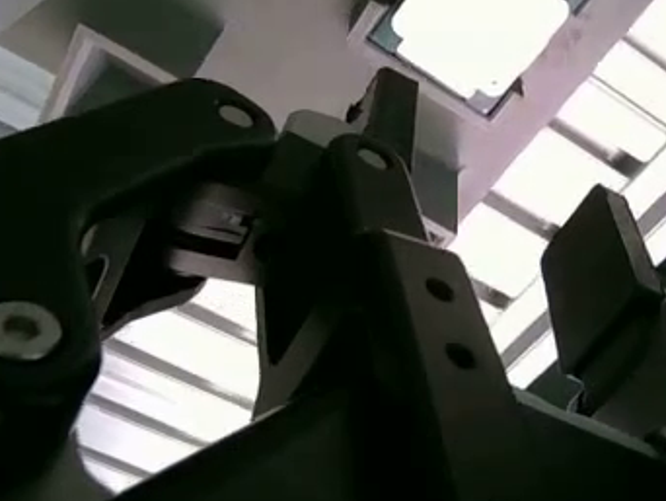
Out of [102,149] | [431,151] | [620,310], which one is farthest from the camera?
[431,151]

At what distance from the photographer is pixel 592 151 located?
272 mm

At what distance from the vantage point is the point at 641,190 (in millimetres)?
278

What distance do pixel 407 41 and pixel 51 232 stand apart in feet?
0.56

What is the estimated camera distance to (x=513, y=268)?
0.31m

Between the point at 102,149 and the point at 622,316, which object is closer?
the point at 102,149

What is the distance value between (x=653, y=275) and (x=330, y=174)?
6.1 centimetres

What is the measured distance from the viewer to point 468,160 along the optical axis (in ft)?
0.89

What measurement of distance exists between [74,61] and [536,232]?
0.574 ft

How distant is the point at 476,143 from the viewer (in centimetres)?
26.7

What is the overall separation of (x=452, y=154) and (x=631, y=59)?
70mm

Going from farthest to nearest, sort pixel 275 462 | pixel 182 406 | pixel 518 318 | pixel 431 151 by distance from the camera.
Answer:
pixel 182 406, pixel 518 318, pixel 431 151, pixel 275 462

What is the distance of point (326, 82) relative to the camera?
0.26 metres

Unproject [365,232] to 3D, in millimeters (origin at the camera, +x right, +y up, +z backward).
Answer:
(4, 2, -98)

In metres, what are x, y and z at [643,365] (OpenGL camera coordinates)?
(0.048, -0.018, -0.116)

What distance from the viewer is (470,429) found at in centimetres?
7.4

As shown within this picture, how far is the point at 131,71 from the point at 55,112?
0.04m

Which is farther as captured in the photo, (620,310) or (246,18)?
(246,18)

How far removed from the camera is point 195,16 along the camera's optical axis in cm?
25.3

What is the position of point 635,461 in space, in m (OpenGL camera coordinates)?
(0.035, -0.024, -0.086)

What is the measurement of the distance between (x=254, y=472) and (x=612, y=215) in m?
0.10

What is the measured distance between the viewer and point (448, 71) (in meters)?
0.24

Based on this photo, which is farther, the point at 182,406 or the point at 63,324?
the point at 182,406
